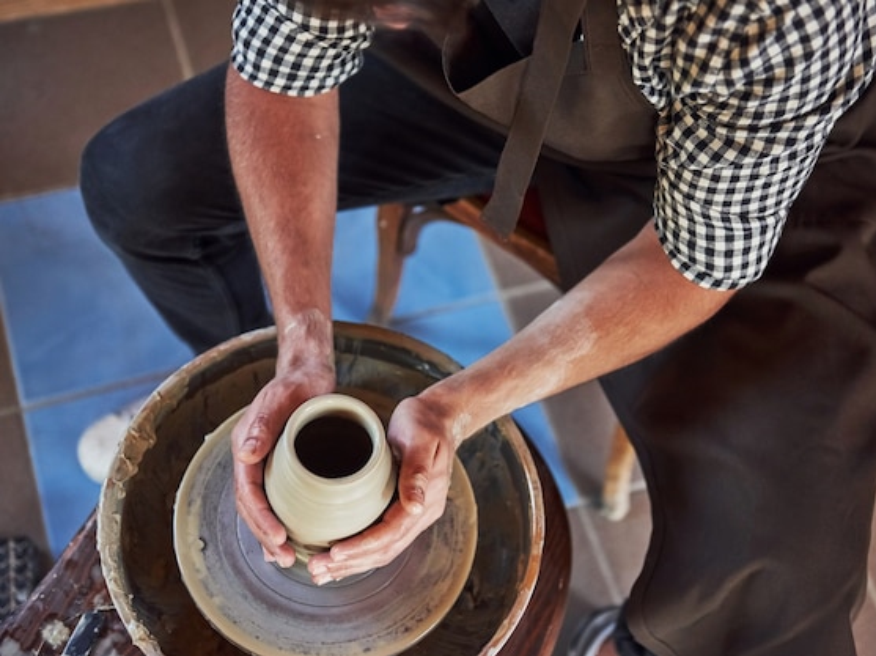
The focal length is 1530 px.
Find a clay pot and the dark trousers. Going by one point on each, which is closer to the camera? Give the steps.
Clay pot: pixel (329, 472), depth ≈ 122.1 cm
Dark trousers: pixel (200, 199), depth ≈ 151.7 cm
Compare the depths: 122.1 < 151.7
Closer to the camera: clay pot
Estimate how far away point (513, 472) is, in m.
1.345
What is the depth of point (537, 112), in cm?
128.5
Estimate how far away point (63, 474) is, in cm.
182.9
